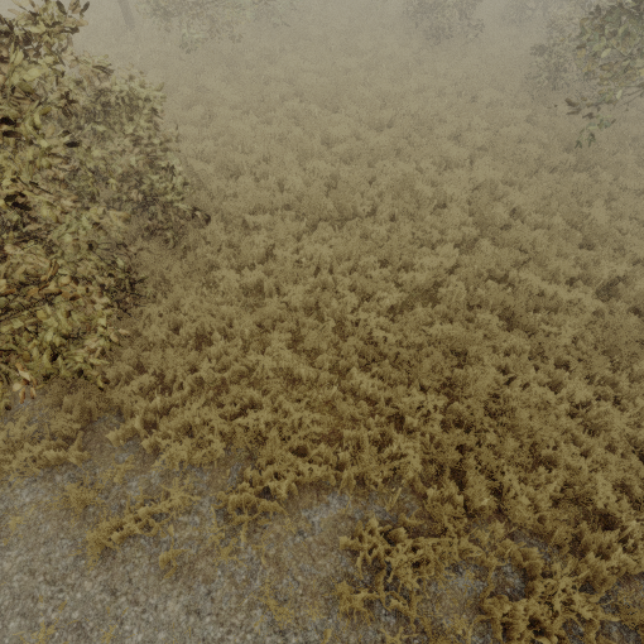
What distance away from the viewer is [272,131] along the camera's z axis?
430 inches

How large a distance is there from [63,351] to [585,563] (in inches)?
272

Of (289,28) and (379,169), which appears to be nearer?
(379,169)

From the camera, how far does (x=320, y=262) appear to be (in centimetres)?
840

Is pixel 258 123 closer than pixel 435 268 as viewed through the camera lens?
No

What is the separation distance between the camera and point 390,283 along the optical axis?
26.8ft

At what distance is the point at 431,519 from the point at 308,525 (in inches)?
66.2

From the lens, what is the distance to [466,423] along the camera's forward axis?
6.71 metres

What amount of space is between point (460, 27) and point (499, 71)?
4106 millimetres

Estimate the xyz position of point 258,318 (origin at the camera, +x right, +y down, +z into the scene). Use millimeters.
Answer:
(-1157, -87, 7295)

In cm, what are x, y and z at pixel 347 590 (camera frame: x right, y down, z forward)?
(28, 295, 475)

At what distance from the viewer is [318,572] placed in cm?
522

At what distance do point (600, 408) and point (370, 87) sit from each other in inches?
471

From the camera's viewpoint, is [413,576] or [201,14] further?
[201,14]

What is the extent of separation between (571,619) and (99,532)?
5720 millimetres

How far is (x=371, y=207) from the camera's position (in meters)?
9.94

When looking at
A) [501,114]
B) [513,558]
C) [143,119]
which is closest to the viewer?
[513,558]

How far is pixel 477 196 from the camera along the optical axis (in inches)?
388

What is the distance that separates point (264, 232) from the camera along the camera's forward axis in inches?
334

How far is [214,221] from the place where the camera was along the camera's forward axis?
27.2ft

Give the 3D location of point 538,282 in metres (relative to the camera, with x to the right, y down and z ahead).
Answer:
(4.36, -0.84, 8.16)

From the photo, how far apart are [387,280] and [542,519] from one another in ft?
15.5

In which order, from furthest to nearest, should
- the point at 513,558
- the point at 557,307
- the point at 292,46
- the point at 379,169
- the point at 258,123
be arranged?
the point at 292,46, the point at 258,123, the point at 379,169, the point at 557,307, the point at 513,558
